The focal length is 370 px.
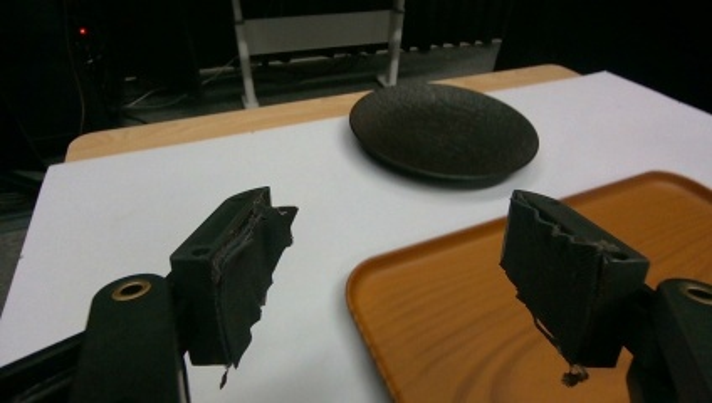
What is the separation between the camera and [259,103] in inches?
71.70

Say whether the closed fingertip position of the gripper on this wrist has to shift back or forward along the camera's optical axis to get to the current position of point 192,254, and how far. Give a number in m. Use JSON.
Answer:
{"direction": "back", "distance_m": 0.042}

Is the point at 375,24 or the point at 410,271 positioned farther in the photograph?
the point at 375,24

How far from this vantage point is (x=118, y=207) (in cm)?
32.0

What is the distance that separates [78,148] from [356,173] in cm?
33.2

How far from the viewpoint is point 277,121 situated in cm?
48.4

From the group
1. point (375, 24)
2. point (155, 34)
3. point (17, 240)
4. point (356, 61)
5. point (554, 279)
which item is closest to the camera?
point (554, 279)

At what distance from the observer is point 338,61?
7.505ft

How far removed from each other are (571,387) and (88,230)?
1.211 ft

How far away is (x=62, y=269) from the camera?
0.878 ft

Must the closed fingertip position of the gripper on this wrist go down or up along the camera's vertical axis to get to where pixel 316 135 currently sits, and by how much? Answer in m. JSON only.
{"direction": "up", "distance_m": 0.080}

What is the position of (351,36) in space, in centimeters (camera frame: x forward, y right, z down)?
(180.7, -2.2, -82.5)

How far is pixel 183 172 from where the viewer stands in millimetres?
362

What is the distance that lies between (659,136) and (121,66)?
202.4 centimetres

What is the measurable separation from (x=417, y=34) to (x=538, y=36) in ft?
3.783

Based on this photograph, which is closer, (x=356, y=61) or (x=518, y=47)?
(x=518, y=47)

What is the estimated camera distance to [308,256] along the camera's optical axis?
0.287m

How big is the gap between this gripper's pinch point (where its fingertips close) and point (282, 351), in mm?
159

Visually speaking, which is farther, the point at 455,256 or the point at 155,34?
the point at 155,34

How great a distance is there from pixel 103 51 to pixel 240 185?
1712 mm

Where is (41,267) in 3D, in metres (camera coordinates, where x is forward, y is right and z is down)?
(0.268, -0.233, 0.049)

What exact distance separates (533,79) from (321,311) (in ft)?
1.854

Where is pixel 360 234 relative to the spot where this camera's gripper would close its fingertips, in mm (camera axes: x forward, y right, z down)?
(196, -7, 25)

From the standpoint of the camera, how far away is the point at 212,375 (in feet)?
0.705

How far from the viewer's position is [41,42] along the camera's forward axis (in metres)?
1.082

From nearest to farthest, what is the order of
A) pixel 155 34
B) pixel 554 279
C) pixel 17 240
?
1. pixel 554 279
2. pixel 17 240
3. pixel 155 34

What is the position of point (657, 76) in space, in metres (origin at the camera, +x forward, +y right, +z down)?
(1.004, 0.836, -0.349)
